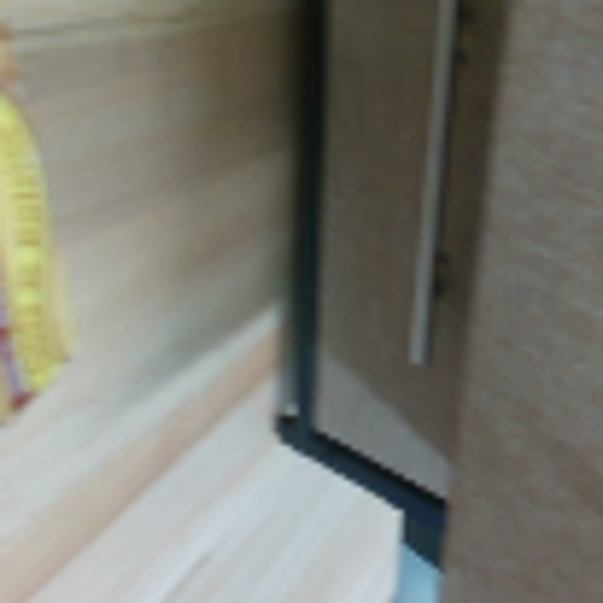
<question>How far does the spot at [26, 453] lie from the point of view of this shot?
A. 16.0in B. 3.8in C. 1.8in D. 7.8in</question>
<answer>A</answer>
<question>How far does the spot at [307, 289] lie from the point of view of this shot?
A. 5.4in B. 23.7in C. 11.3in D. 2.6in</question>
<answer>B</answer>
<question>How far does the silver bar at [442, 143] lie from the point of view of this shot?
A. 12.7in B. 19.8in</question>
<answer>B</answer>
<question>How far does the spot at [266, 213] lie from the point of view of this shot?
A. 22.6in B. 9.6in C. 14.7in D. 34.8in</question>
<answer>A</answer>
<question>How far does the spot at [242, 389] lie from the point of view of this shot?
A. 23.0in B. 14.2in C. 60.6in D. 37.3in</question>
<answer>A</answer>
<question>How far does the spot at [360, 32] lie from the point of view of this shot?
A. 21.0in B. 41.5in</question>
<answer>A</answer>
